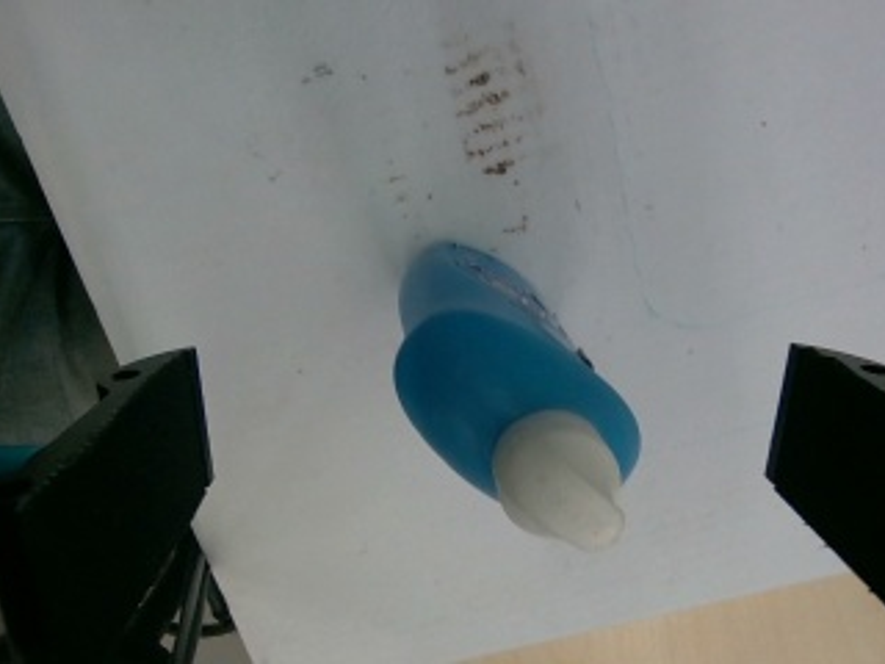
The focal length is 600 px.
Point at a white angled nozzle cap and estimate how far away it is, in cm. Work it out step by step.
Position in the image: (557, 488)
Edges: (541, 414), (574, 546)
Size in pixels = √((574 − 541)² + (546 − 414)²) = 136 px
Actual size ≈ 3.4 cm
Depth = focal length × actual size / size in pixels = 600 × 3.4 / 136 = 15.0 cm
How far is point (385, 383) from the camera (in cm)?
35.3
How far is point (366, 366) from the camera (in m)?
0.350
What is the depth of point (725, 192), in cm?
32.4
